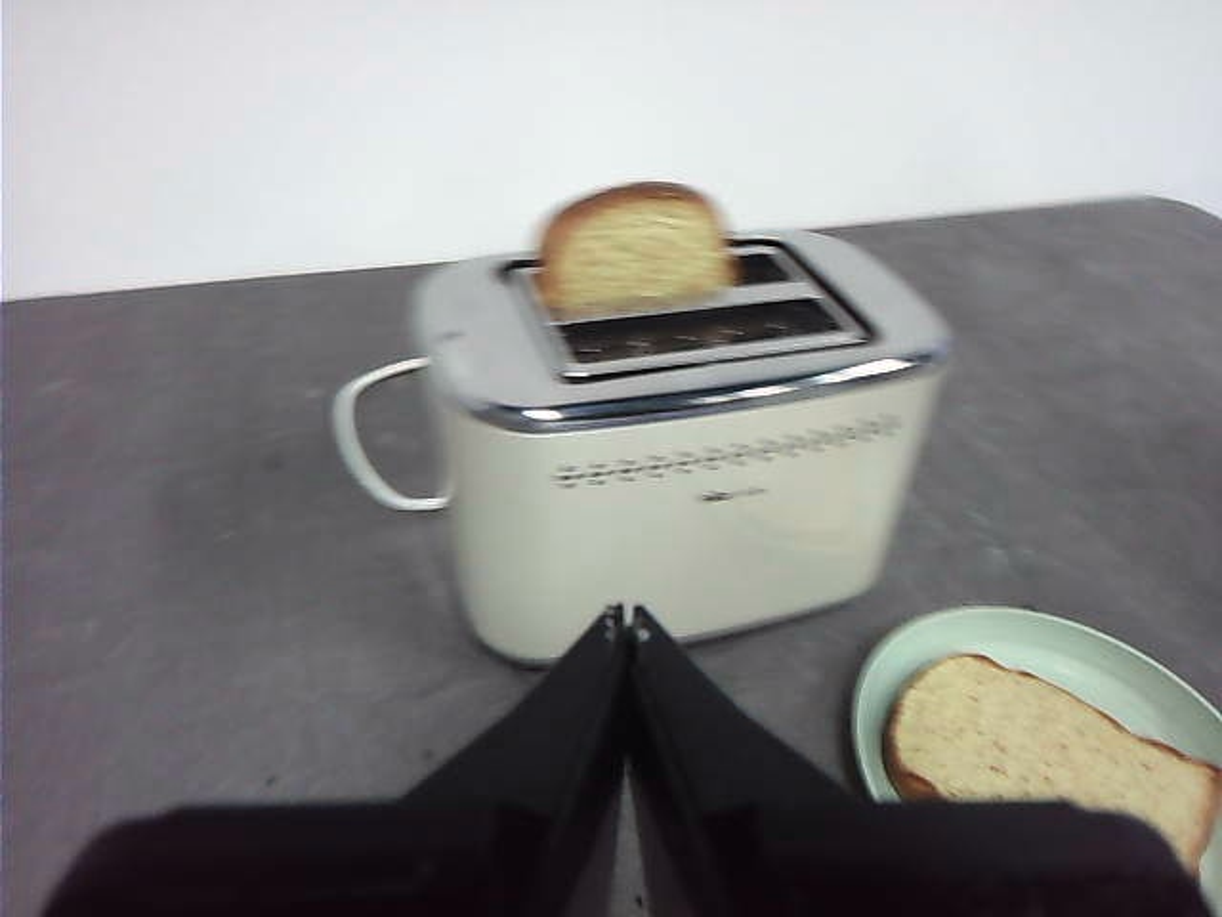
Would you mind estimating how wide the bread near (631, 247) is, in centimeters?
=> My estimate is 5.9 centimeters.
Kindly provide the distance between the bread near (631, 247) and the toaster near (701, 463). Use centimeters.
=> About 12.1 centimeters, straight-line.
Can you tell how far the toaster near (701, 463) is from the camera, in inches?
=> It's roughly 15.4 inches from the lens.
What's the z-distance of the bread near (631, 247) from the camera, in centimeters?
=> 43.4 centimeters from the camera.
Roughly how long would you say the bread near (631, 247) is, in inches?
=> close to 3.7 inches
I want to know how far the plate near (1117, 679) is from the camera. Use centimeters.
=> I'd estimate 47.7 centimeters.
